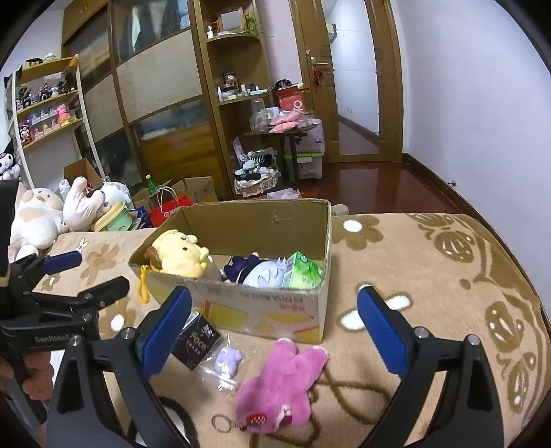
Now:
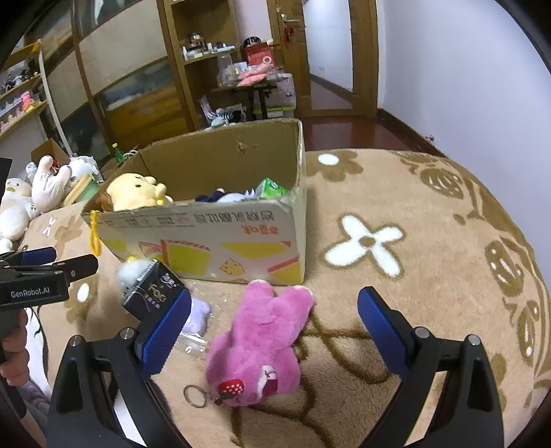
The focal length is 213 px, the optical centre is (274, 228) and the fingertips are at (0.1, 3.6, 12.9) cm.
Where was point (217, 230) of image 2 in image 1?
[257, 303]
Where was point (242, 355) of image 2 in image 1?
[268, 396]
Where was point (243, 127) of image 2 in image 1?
[279, 202]
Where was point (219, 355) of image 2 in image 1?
[249, 395]
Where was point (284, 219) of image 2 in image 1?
[311, 303]
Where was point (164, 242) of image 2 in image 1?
[208, 303]
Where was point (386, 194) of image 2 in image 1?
[401, 263]
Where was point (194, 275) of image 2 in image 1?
[229, 327]
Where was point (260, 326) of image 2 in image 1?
[283, 376]
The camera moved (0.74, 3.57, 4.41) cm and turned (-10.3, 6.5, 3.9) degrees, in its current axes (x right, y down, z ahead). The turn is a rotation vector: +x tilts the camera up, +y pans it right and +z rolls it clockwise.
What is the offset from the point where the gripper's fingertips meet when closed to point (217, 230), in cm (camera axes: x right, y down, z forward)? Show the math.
Match in image 1: (257, 303)
Lens distortion: too large to triangulate
Depth by eye ≈ 15.1 cm
Right of the camera = (x - centre x) * depth / focal length = (217 - 274) * 15.1 / 213 = -4.0 cm
Down from the camera = (y - centre y) * depth / focal length = (230 - 228) * 15.1 / 213 = 0.1 cm
Offset = (right, down, depth) - fingertips = (-4.0, 0.1, 15.1) - (0.1, 3.6, 12.9) = (-4.1, -3.5, 2.2) cm
Would closing now pinch that exact spot? no
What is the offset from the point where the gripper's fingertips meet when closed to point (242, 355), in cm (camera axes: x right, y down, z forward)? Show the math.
Match in image 1: (268, 396)
Lens distortion: too large to triangulate
Depth by eye ≈ 12.9 cm
Right of the camera ≈ -2.2 cm
Down from the camera ≈ 8.8 cm
Offset = (right, down, depth) - fingertips = (-2.2, 8.8, 12.9) - (0.1, 3.6, 12.9) = (-2.3, 5.2, 0.0) cm
Would closing now pinch that exact spot? no
